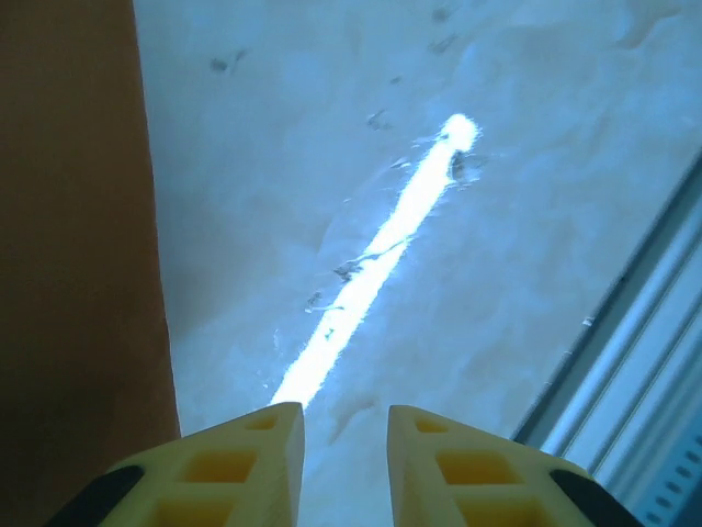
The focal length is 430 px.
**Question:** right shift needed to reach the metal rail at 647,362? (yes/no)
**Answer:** yes

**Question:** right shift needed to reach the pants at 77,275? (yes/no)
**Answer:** no

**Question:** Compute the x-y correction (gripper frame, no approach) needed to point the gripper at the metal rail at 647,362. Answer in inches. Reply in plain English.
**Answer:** The alignment correction needed for the metal rail at 647,362 in the tool frame is 6.3 inches right and 2.9 inches down.

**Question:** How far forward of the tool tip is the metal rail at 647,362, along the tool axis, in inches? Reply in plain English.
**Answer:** Measured along the approach axis, the fingertips are short of the metal rail at 647,362 by 4.5 inches.

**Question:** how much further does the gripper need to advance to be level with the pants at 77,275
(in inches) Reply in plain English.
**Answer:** Measured along the approach axis, the fingertips are short of the pants at 77,275 by 1.9 inches.

